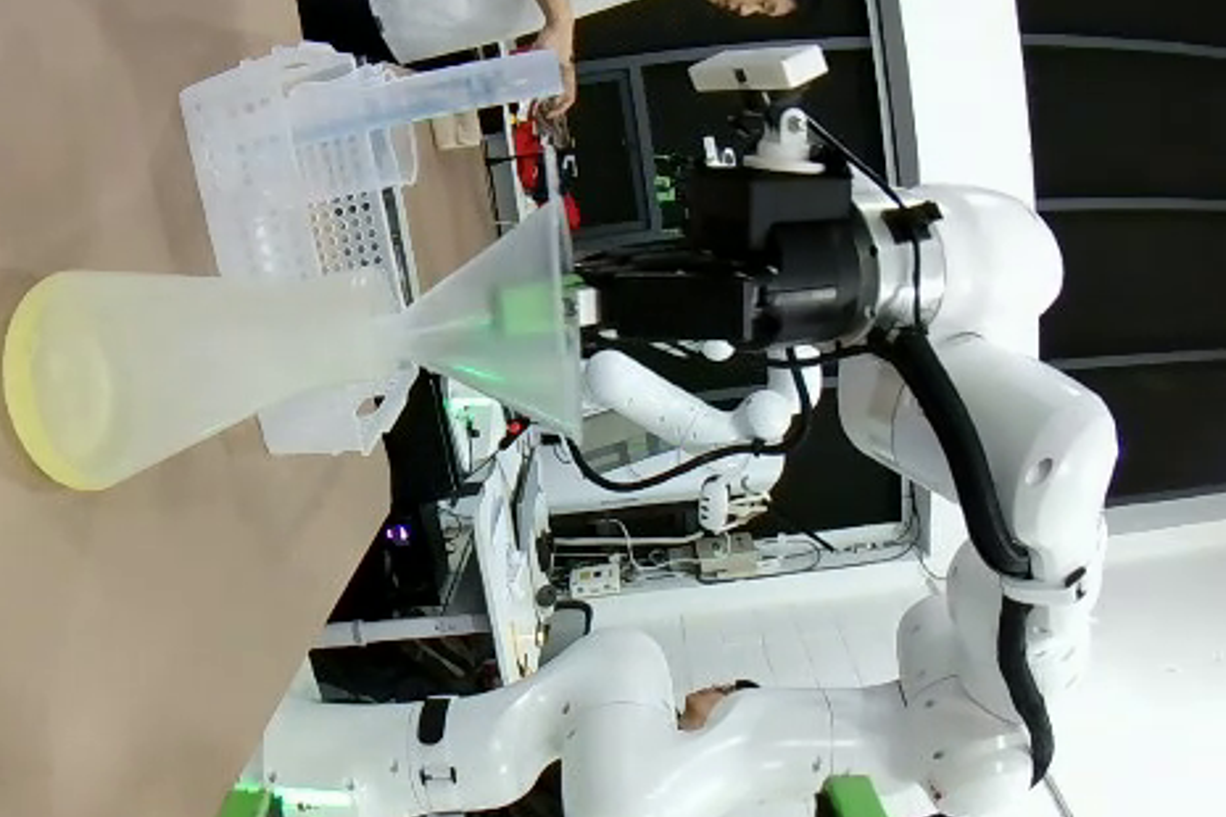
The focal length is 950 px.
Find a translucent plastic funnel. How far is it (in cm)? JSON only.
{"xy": [496, 328], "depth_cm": 37.7}
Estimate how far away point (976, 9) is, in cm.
344.0
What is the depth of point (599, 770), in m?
0.784
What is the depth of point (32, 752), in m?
0.355
